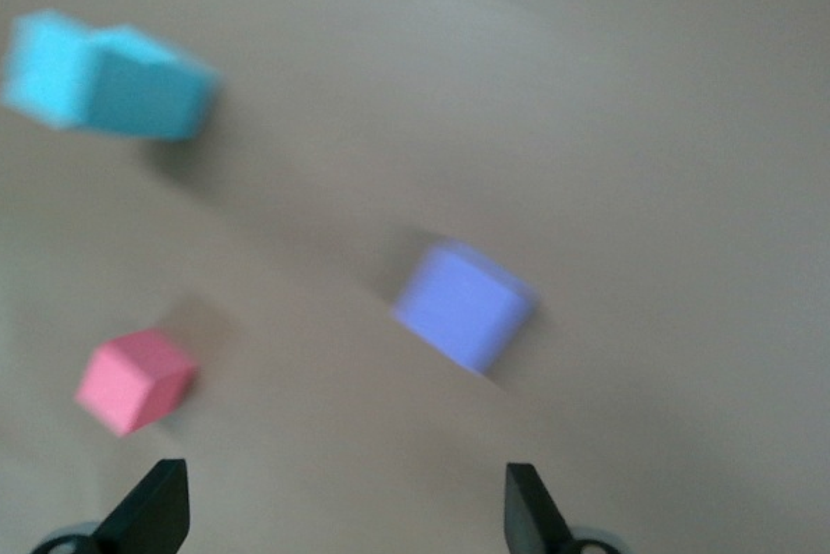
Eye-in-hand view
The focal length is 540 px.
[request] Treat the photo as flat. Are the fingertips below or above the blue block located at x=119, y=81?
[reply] In the photo, the fingertips are below the blue block located at x=119, y=81.
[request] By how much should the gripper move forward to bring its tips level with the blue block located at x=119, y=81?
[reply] Estimated 25.1 cm.
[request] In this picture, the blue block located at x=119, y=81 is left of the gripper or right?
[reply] For the blue block located at x=119, y=81, it's left.
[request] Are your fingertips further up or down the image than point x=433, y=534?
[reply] In the image, the fingertips appear further up.
